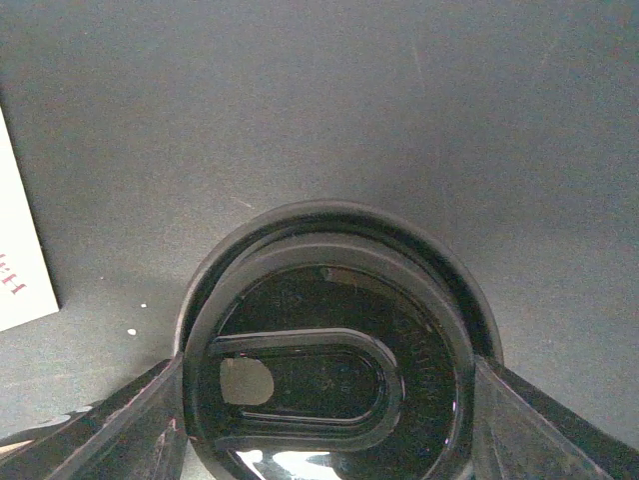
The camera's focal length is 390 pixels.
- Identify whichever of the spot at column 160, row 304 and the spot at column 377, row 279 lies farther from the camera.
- The spot at column 160, row 304.
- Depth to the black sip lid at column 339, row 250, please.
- Looks like 3.5 inches.
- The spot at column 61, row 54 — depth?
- It's roughly 9.0 inches from the lens.
